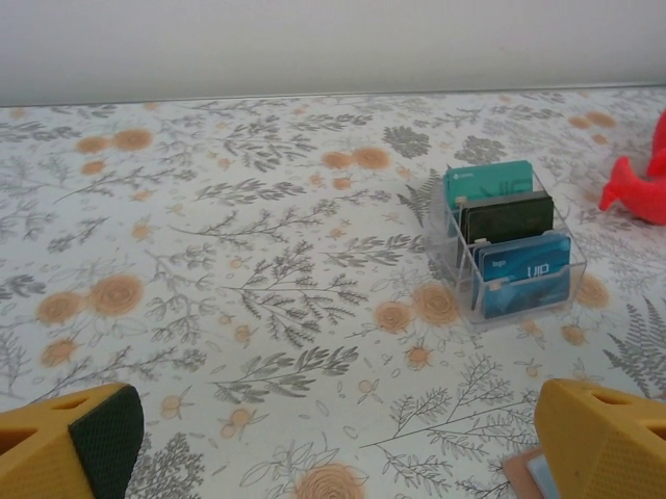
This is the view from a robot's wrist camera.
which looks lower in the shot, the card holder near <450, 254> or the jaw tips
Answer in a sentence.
The jaw tips are lower in the shot.
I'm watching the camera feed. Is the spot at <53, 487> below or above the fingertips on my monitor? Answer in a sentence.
The spot at <53, 487> appears below the fingertips in the picture.
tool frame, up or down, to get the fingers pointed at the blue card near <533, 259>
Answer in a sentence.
In gripper coordinates, pointing straight at the blue card near <533, 259> requires the gripper to move down.
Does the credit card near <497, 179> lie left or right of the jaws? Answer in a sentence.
From the hand's current position, the credit card near <497, 179> is to the right.
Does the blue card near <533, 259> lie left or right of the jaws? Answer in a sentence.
From the hand's current position, the blue card near <533, 259> is to the right.
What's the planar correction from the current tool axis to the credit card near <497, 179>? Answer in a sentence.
Aligning the claw with the credit card near <497, 179> in the gripper frame takes 14.4 cm right and 2.6 cm down.
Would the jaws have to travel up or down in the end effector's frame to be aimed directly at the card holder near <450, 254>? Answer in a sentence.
In gripper coordinates, pointing straight at the card holder near <450, 254> requires the gripper to move down.
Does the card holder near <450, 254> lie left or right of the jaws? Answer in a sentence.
From the hand's current position, the card holder is to the right.
